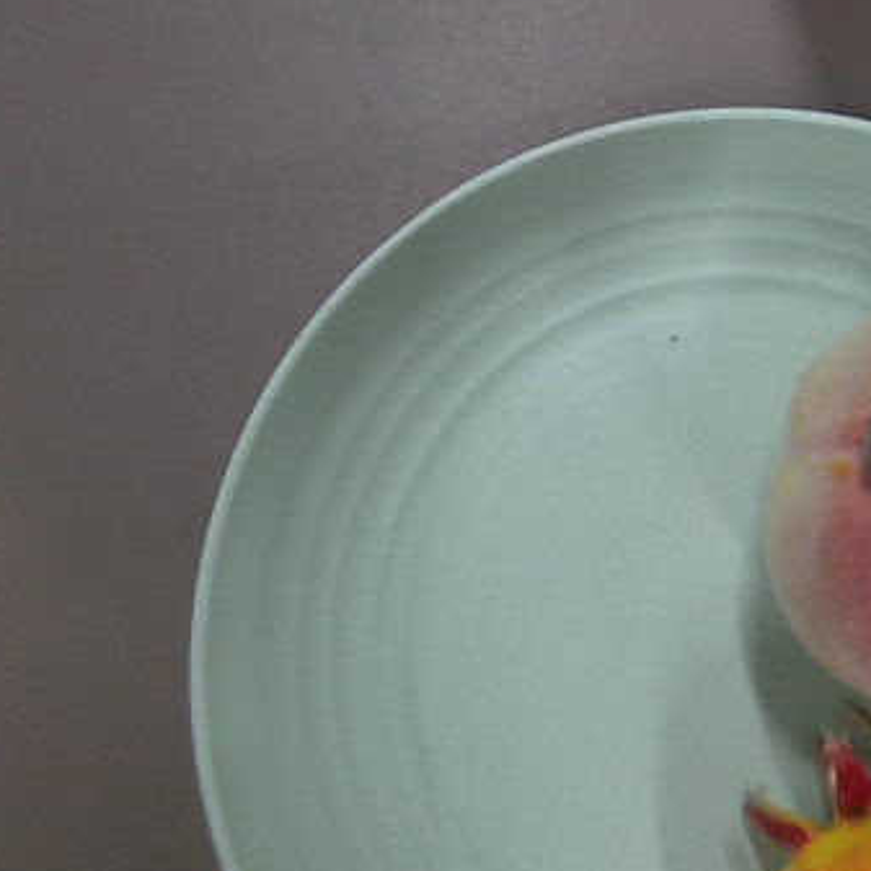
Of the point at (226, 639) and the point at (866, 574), the point at (866, 574) is higher.
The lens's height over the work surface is 27.1cm.
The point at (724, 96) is 0.0cm above the work surface.
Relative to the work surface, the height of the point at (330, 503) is 1.7cm.
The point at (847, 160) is 2.3cm above the work surface.
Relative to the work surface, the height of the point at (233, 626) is 2.5cm.
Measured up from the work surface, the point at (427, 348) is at 1.7cm.
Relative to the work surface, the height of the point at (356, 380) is 2.1cm.
